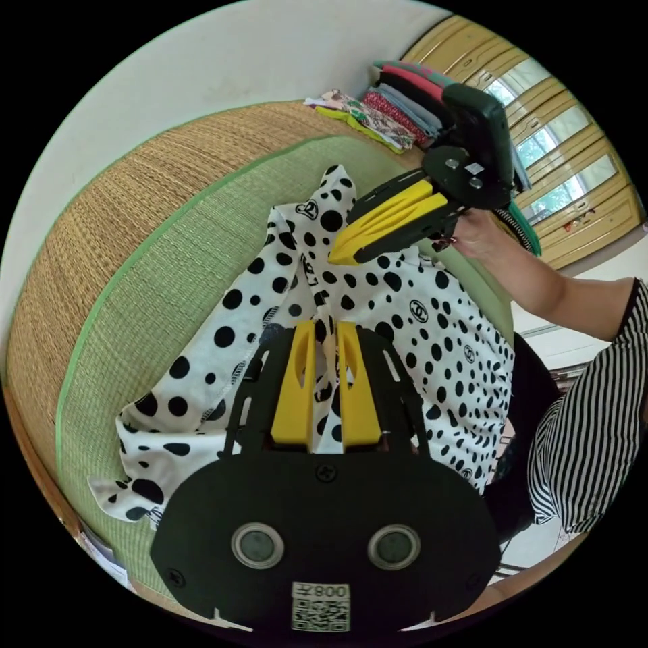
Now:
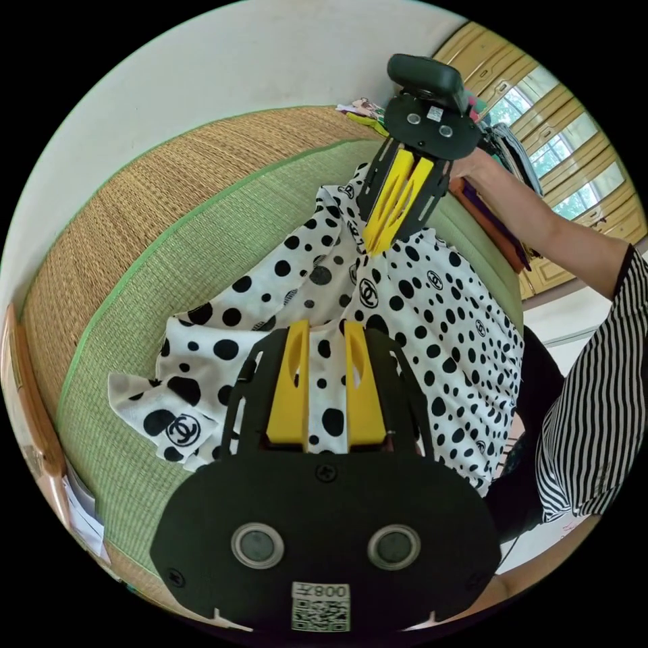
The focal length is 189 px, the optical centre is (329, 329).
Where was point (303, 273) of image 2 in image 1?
[252, 338]
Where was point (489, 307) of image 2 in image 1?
[479, 326]
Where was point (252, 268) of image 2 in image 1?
[189, 341]
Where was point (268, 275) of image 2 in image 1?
[208, 350]
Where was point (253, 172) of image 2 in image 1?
[191, 197]
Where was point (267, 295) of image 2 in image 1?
[212, 376]
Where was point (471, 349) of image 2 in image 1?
[459, 382]
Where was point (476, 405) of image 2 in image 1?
[462, 439]
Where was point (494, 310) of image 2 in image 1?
[484, 328]
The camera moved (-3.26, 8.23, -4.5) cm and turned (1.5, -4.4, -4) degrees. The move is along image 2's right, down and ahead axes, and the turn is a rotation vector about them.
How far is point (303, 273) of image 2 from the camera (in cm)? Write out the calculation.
In image 1: (252, 338)
Lens distortion: small
With the camera's turn undone = (252, 338) rotated by (-1.5, 4.4, 4) degrees = (268, 338)
Parallax in y = 338 - 273 = 65 px
Pixels from centre = 338 - 329 = 9 px
Depth = (focal length × move down - pixels from centre × move ahead) / parallax = (189 × 8.23 - 9 × (-4.5)) / 65 = (1555.47 - (-40.5)) / 65 = 1595.97 / 65 = 24.6 cm
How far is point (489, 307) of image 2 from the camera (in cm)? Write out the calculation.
In image 1: (479, 326)
Lens distortion: too large to triangulate
Estimated depth ≈ 36.9 cm
